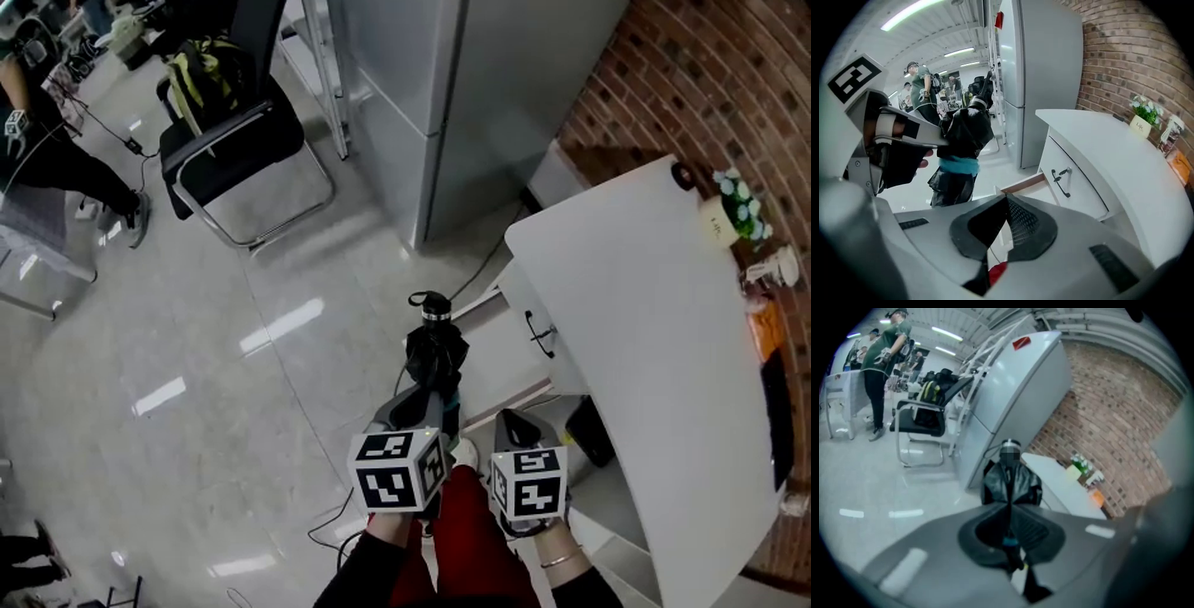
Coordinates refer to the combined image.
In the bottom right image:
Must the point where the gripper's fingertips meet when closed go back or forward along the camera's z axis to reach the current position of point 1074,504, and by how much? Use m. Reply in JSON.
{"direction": "forward", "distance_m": 0.152}

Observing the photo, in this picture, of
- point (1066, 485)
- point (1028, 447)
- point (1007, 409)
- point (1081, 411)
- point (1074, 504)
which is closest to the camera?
point (1074, 504)

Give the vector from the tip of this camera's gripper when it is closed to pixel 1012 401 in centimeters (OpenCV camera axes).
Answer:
(2.1, -37.6, 34.1)

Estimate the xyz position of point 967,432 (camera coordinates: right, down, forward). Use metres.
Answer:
(-0.369, -0.244, 0.758)

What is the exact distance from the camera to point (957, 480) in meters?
0.867

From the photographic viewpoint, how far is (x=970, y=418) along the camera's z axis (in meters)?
0.736

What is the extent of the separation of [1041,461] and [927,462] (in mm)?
1113

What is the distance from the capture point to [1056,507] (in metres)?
0.294

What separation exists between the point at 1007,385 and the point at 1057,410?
0.624 m

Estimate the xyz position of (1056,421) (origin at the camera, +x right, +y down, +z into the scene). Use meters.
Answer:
(0.511, -0.383, 0.793)

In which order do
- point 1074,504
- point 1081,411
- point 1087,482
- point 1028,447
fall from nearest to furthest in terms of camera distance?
1. point 1074,504
2. point 1087,482
3. point 1081,411
4. point 1028,447

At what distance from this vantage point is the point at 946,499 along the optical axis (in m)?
0.653

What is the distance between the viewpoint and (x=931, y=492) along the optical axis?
0.618m

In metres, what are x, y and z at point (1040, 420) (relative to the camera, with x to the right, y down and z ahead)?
(0.308, -0.348, 0.741)

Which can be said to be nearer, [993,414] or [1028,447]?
[993,414]

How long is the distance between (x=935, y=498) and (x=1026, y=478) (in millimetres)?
873

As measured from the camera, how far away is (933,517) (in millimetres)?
484

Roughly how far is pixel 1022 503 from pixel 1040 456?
44.2 cm

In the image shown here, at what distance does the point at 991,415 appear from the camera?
52.9 cm

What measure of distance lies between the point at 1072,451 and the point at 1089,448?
0.148 metres

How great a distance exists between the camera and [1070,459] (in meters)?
0.653

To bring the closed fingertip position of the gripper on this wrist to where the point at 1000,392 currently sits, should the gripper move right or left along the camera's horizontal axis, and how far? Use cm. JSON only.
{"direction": "left", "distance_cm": 5.0}

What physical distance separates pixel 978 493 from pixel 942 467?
507 mm

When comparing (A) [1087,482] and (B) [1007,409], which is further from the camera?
(A) [1087,482]

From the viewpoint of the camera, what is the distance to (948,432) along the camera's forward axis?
1.169 meters

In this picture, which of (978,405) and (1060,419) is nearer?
(978,405)

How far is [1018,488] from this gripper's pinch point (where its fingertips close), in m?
0.018
